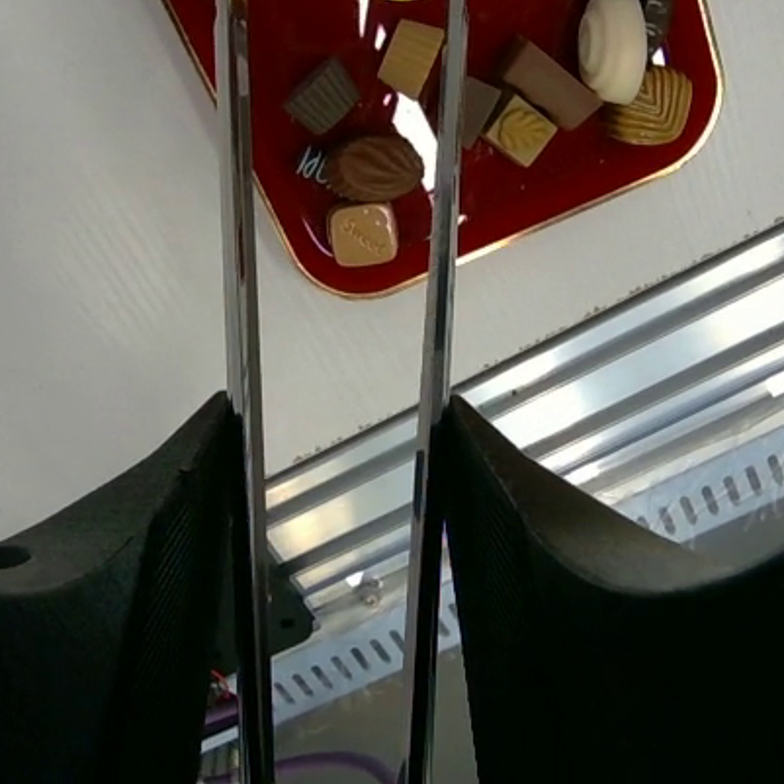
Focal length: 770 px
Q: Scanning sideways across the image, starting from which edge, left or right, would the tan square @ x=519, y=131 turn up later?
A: left
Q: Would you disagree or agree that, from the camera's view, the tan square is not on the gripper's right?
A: disagree
